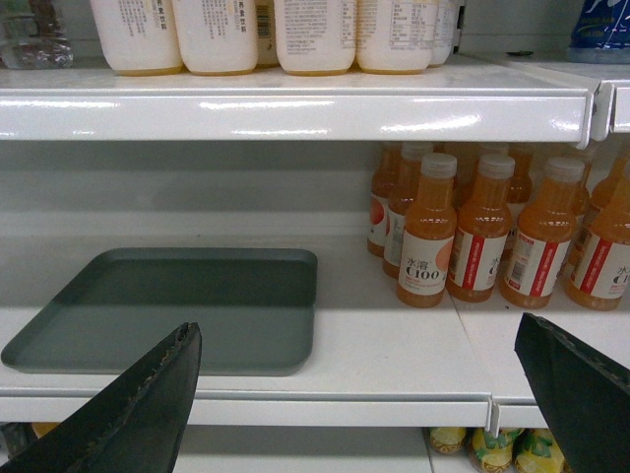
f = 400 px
Can you tell how far the spot at pixel (x=476, y=232) is from the camera? Round it.
~48 cm
the depth at the spot at pixel (x=202, y=237)? Round it.
~67 cm
What distance separates the glossy white shelf board located at (x=394, y=345) from the camera? Round it.
~46 cm
Could you figure out which of the spot at pixel (x=338, y=69) and the spot at pixel (x=549, y=410) is farther away?
The spot at pixel (x=338, y=69)
Looking at this photo, would you say the spot at pixel (x=575, y=133) is nearer to the camera than the spot at pixel (x=570, y=347)? (Y/N)
N
What is the distance between the spot at pixel (x=202, y=237) and the spot at pixel (x=549, y=410), measured point to point? Round it.
~64 cm
Please determine how far apart the spot at pixel (x=575, y=133) and the glossy white shelf board located at (x=394, y=345) are. Round it.
~29 cm
So is the spot at pixel (x=474, y=100) further from the camera than 40 cm, would you say? (Y/N)
N
